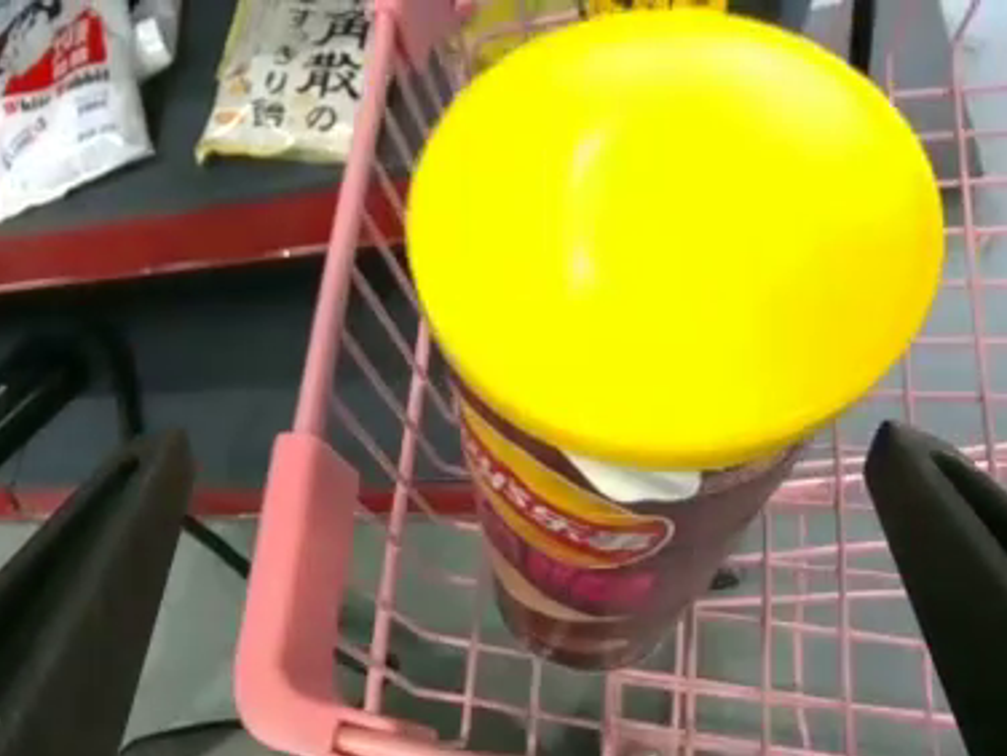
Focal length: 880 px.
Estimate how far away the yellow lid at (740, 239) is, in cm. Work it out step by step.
Real span ≈ 6.6 cm
Opposite edges: (408, 239), (941, 239)
Apparent span = 941 - 408 = 533 px
Depth = focal length × real span / apparent span = 880 × 6.6 / 533 = 10.9 cm
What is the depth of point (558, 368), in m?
0.10
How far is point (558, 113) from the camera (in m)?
0.11
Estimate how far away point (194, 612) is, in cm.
105.7
